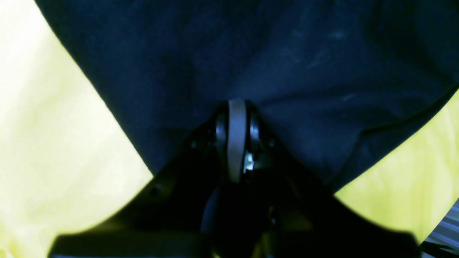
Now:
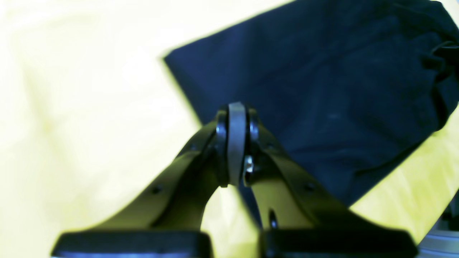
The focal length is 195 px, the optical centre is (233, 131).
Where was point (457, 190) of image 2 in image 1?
out of view
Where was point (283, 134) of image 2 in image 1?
[267, 74]
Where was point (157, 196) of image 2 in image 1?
on the gripper
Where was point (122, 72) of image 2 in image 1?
out of view
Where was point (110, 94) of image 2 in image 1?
out of view
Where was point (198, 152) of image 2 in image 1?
on the gripper
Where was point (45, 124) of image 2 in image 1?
out of view
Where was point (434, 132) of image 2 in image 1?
out of view
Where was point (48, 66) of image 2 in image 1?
out of view
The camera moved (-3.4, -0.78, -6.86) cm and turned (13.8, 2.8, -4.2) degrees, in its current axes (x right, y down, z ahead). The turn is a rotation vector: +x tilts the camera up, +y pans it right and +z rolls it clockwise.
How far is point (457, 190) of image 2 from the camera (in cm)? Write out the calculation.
Same point in image 1: out of view, so can't triangulate
Estimated depth ~ 25.7 cm
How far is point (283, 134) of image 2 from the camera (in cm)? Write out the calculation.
Same point in image 1: (267, 74)
Lens distortion: small
Corrected for the turn = (267, 74) rotated by (-13.8, -2.8, 4.2) degrees = (258, 125)
Disparity in x = 258 - 283 = -25 px
Pixels from centre = 258 - 233 = 25 px
Depth = (focal length * move right - pixels from centre * move ahead) / disparity = (195 * (-3.4) - 25 * (-6.86)) / (-25) = (-663 - (-171.5)) / (-25) = -491.5 / (-25) = 19.7 cm
